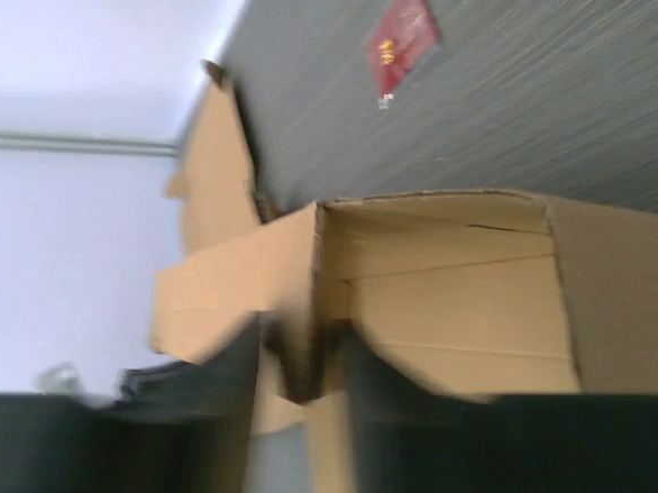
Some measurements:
I need the distance between the fingertips and the box at x=489, y=292. I need it in inches. Format: JSON
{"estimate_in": 7.3}
For alignment with the small red packet, would you move the gripper left or right? Format: JSON
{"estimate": "right"}
Is the small red packet beyond where the jaws end up after a 20 inches advance along their pointing direction? Format: JSON
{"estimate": false}
